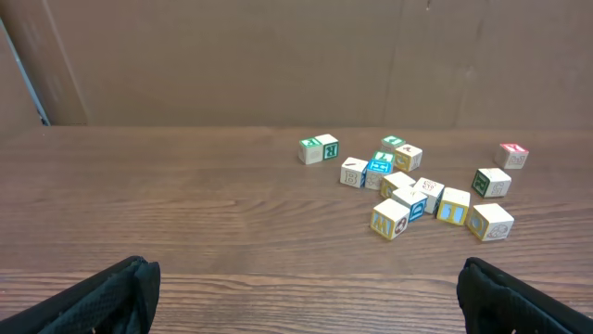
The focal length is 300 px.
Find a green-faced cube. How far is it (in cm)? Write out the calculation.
Location: (491, 184)
Opposite edges: (491, 168), (491, 197)
Size in pixels = 197 − 168 = 29 px
Real size ≈ 3.9 cm
Distance from the camera = focal length × real size ÷ size in pixels = 300 × 3.9 ÷ 29 = 40.3 cm
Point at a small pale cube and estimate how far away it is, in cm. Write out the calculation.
Location: (390, 216)
Opposite edges: (373, 210), (405, 227)
Size in pixels = √((405 − 373)² + (227 − 210)²) = 36 px
Real size ≈ 4.2 cm
Distance from the camera = focal length × real size ÷ size in pixels = 300 × 4.2 ÷ 36 = 35.0 cm
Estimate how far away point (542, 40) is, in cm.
53.3
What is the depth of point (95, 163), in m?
0.49
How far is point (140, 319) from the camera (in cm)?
8.7
